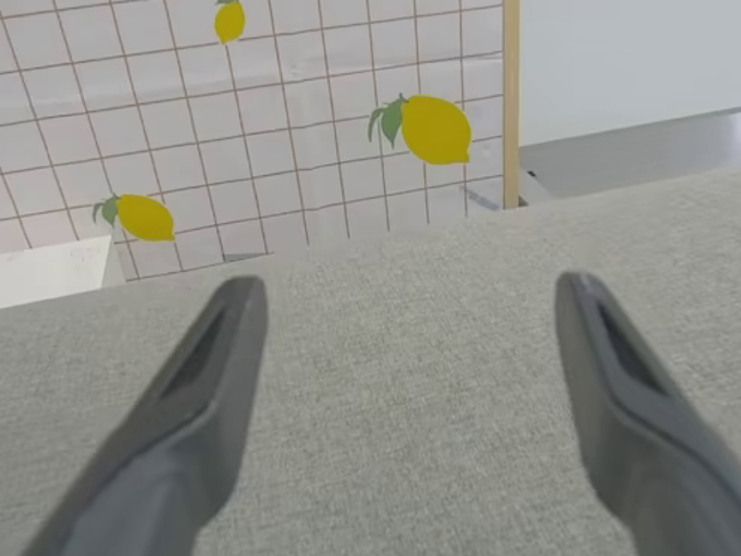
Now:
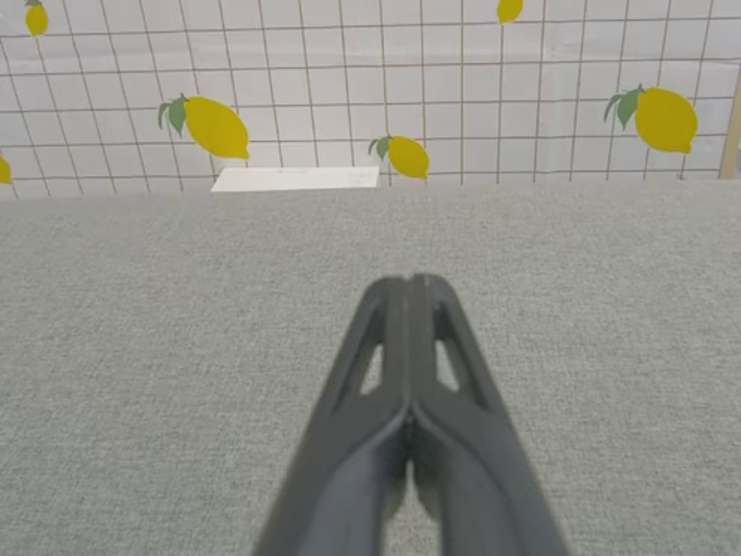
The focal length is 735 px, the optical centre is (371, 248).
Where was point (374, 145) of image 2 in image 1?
[98, 211]
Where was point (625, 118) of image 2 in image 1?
[392, 134]
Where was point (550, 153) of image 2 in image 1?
[315, 187]
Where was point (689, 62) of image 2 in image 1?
[449, 61]
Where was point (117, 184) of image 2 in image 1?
out of view
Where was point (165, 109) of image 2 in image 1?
out of view
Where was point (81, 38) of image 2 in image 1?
out of view
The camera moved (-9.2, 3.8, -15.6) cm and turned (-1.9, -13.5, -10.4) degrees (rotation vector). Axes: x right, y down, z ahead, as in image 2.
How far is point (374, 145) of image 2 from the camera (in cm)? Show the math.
Same point in image 1: (98, 211)
Lens distortion: small
With the camera's turn undone = (98, 211) rotated by (1.9, 13.5, 10.4) degrees = (293, 158)
Parallax in x = 293 - 374 = -81 px
Pixels from centre = 293 - 371 = -78 px
Depth = (focal length * move right - pixels from centre * move ahead) / parallax = (735 * (-9.2) - (-78) * (-15.6)) / (-81) = (-6762 - 1216.8) / (-81) = -7978.8 / (-81) = 98.5 cm
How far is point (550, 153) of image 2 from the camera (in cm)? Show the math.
Same point in image 1: (315, 187)
Lens distortion: small
With the camera's turn undone = (315, 187) rotated by (1.9, 13.5, 10.4) degrees = (503, 168)
Parallax in x = 503 - 550 = -47 px
Pixels from centre = 503 - 371 = 132 px
Depth = (focal length * move right - pixels from centre * move ahead) / parallax = (735 * (-9.2) - 132 * (-15.6)) / (-47) = (-6762 - (-2059.2)) / (-47) = -4702.8 / (-47) = 100.1 cm
